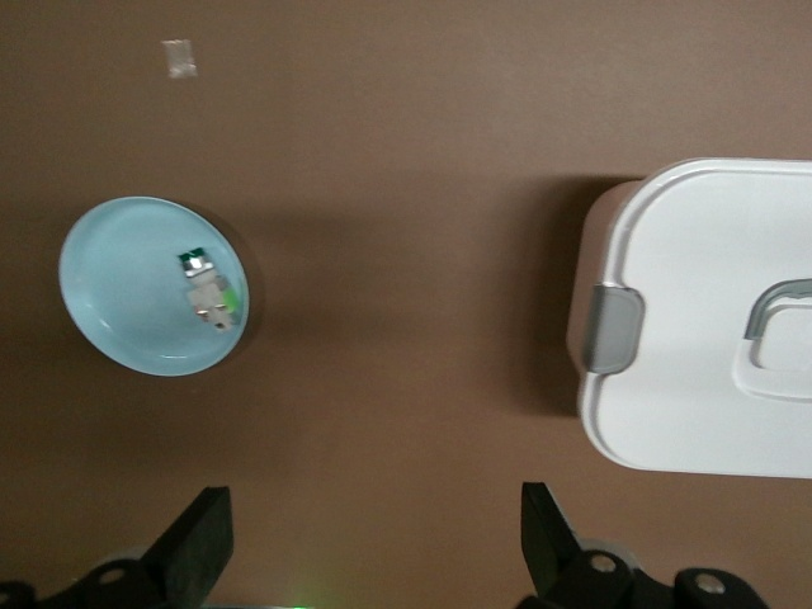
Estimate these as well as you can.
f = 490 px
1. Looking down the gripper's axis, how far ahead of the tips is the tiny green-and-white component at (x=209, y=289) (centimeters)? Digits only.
30.7
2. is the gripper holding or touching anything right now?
no, it doesn't look like it's holding or touching anything.
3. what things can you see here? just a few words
blue plate, small component, lidded box, bit of clear tape, black gripper parts
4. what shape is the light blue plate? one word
round
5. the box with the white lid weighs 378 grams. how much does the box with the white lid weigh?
it weighs 378 grams.
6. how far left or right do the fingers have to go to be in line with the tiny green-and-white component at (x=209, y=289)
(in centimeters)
left: 18.0
